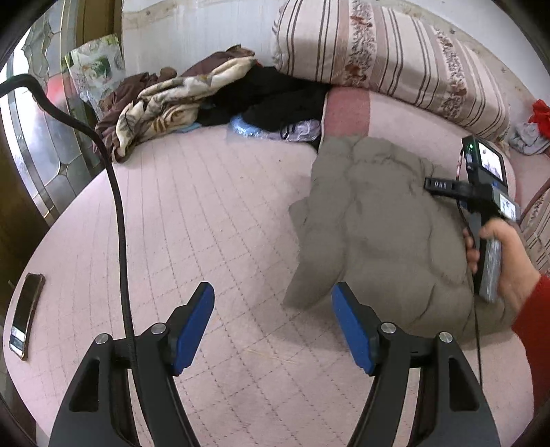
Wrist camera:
**Question:** From where this photo was taken, how far away is the point at <100, 282>?
**Answer:** Roughly 21 cm from the viewpoint.

**Question:** At what distance from the camera does the point at <206, 221> appear?
**Answer:** The camera is 31 cm from the point at <206, 221>.

**Question:** Find the depth of the point at <220, 141>.
**Answer:** About 47 cm from the camera.

**Question:** Estimate the distance from the camera to the point at <286, 383>.
**Answer:** Maybe 17 cm.

**Question:** Assess if the point at <404, 340> is at a larger distance from the camera than the point at <262, 237>.
**Answer:** No.

